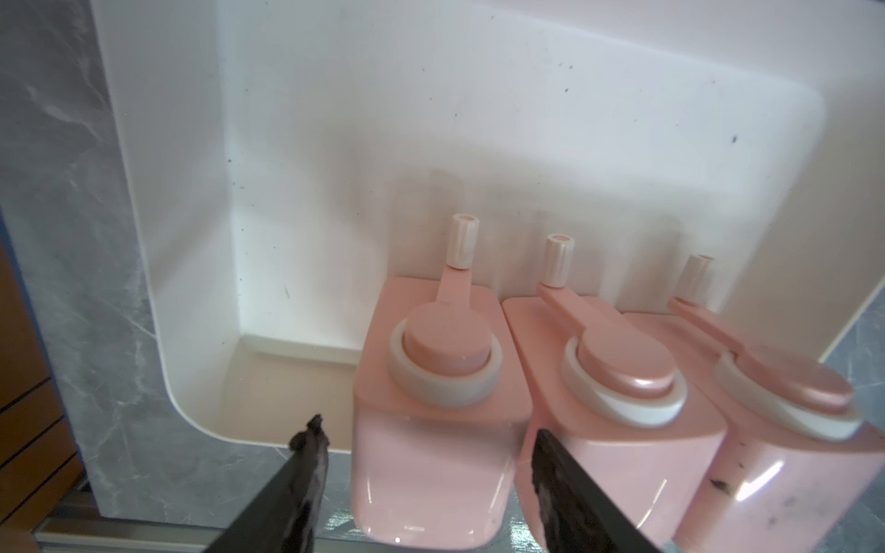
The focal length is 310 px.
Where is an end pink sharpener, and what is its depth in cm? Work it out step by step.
Location: (440, 388)
Endpoints: (355, 378), (526, 384)
Apparent size = √((526 - 355)² + (384 - 378)²) = 171 px
Real size ≈ 5.1 cm
Depth = focal length · real size / apparent size = 310 · 5.1 / 171 = 9.2 cm
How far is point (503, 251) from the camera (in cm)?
14.9
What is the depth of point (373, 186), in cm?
13.7
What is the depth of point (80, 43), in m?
0.115
